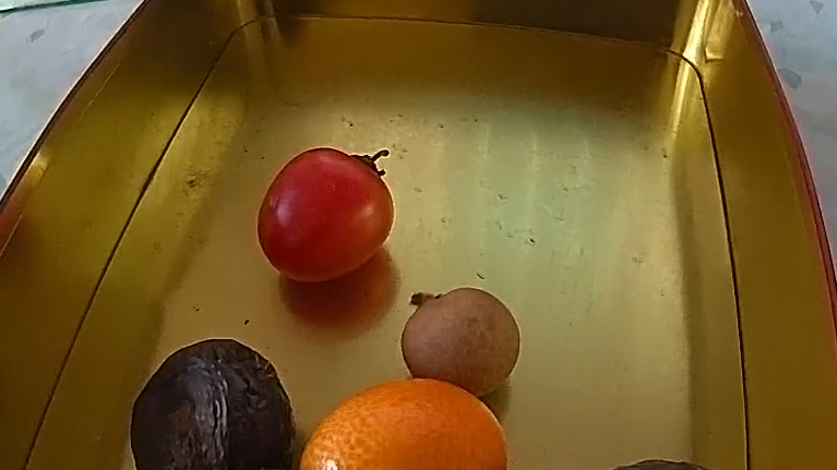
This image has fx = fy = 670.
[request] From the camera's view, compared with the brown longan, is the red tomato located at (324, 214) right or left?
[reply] Left.
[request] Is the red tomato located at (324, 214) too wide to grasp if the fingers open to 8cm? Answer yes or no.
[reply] No.
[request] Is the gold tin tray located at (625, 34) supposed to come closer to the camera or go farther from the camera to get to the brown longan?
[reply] Closer.
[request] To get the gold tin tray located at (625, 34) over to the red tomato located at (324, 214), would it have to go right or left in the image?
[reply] Left.
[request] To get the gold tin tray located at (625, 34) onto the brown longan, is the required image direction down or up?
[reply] Down.
